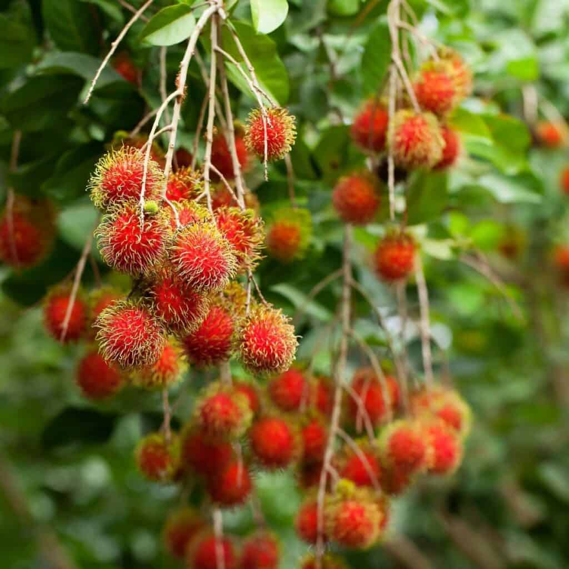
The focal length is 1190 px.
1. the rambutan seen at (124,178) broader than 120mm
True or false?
False.
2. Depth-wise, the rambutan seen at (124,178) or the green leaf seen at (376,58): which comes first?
The rambutan.
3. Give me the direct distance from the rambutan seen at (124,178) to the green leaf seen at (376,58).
444mm.
